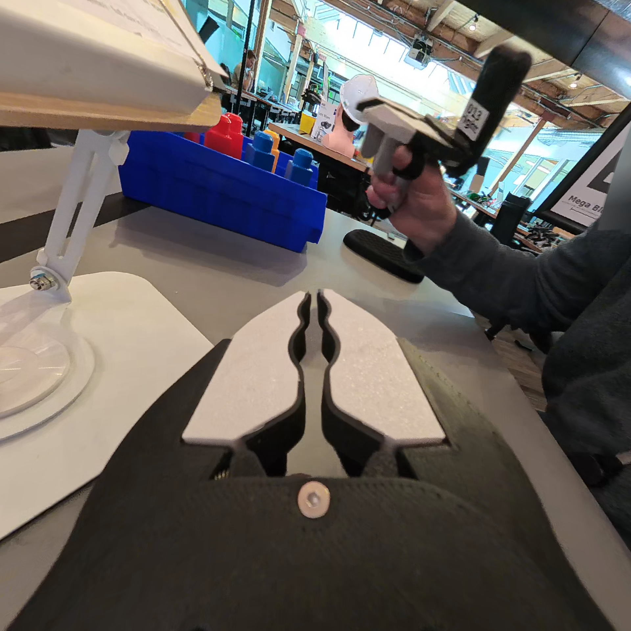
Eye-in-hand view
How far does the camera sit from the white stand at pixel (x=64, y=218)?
Around 0.170 m.
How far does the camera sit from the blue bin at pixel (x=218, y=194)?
Around 0.369 m.
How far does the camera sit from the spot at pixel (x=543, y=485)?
Around 0.245 m.
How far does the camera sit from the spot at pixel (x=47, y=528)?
Around 0.120 m.
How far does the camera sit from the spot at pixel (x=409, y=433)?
Around 0.064 m.
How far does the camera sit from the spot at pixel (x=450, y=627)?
Around 0.036 m.
